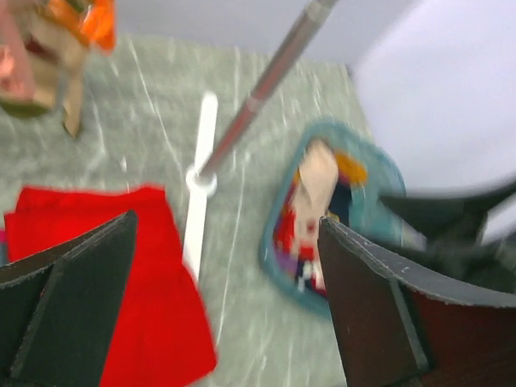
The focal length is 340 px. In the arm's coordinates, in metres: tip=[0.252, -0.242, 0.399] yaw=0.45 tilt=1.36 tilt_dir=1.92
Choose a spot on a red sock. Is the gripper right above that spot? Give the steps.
Red sock: pixel (162, 341)
Spot straight below the gripper: (116, 306)
Gap right in the picture ≈ 0.058 m
Gap up in the picture ≈ -0.043 m
Picture right, in the arm's axes = (cos(yaw), sin(yaw)) = (cos(0.45), sin(0.45)) = (0.900, 0.435)
Picture up, in the arm's axes = (-sin(yaw), cos(yaw)) = (-0.435, 0.900)
Move = gap right × picture right + gap up × picture up = 0.058 × (0.900, 0.435) + (-0.043) × (-0.435, 0.900) = (0.071, -0.013) m
New position = tip + move = (0.252, -0.242) + (0.071, -0.013) = (0.323, -0.255) m
Length of the move = √(0.071² + (-0.013)²) = 0.072 m
Lined up (within 0.02 m)? 0.072 ≥ 0.02, so no
